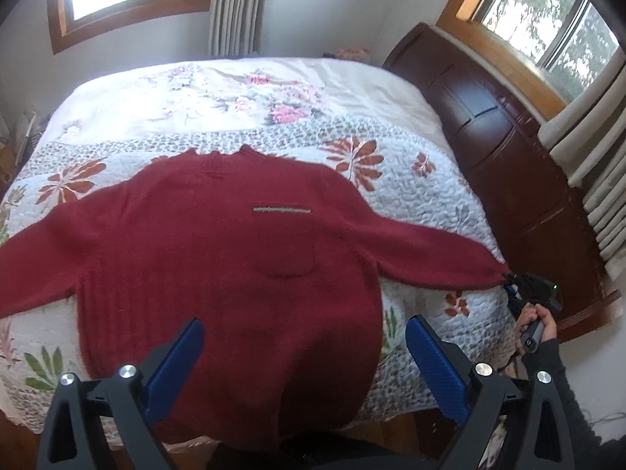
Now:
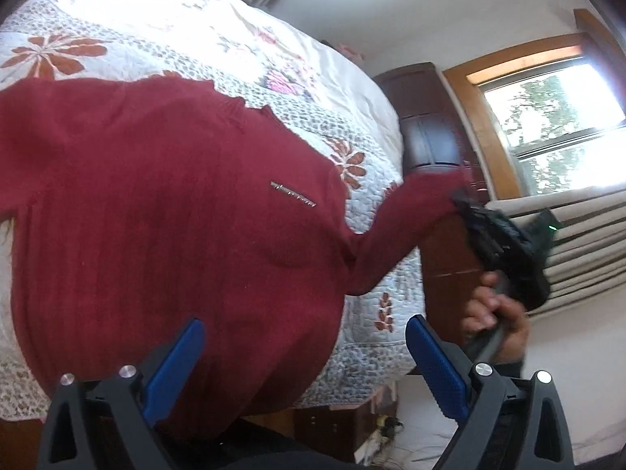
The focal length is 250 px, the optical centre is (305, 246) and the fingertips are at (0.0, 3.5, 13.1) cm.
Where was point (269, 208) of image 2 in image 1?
[256, 230]
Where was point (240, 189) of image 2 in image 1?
[223, 225]
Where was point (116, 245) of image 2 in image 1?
[138, 294]
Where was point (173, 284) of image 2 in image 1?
[181, 312]
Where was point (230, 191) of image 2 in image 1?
[214, 229]
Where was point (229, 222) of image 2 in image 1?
[217, 254]
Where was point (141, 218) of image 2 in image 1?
[151, 271]
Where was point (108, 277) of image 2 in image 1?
[137, 317]
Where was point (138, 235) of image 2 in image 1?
[150, 283]
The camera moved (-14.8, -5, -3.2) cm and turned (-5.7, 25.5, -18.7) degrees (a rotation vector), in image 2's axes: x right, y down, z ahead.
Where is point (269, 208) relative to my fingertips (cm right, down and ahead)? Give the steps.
Match in image 1: (256, 230)
Lens distortion: small
With the camera's turn undone = (256, 230) rotated by (5.7, -25.5, 18.7) degrees = (135, 159)
Disparity in x = 135 - 269 = -134 px
Pixels from centre = 135 - 305 = -170 px
Depth = (focal length · move right - pixels from centre · move ahead) / disparity = (250 · (-14.8) - (-170) · (-3.2)) / (-134) = (-3700 - 544) / (-134) = -4244 / (-134) = 31.7 cm
Right of the camera = (x - centre x) · depth / focal length = (269 - 305) · 31.7 / 250 = -4.6 cm
Down from the camera = (y - centre y) · depth / focal length = (208 - 246) · 31.7 / 250 = -4.8 cm
Offset = (right, down, depth) - fingertips = (-4.6, -4.8, 31.7) - (0.0, 3.5, 13.1) = (-4.6, -8.3, 18.6) cm
Between the fingers? no
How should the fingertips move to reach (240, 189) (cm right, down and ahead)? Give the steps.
Match in image 1: (223, 225)
Lens distortion: small
With the camera's turn undone = (223, 225) rotated by (5.7, -25.5, 18.7) degrees = (87, 134)
Disparity in x = 87 - 240 = -153 px
Pixels from centre = 87 - 305 = -218 px
Depth = (focal length · move right - pixels from centre · move ahead) / disparity = (250 · (-14.8) - (-218) · (-3.2)) / (-153) = (-3700 - 697.6) / (-153) = -4397.6 / (-153) = 28.7 cm
Right of the camera ≈ -7.8 cm
Down from the camera ≈ -6.8 cm
Offset = (right, down, depth) - fingertips = (-7.8, -6.8, 28.7) - (0.0, 3.5, 13.1) = (-7.8, -10.3, 15.6) cm
Between the fingers? no
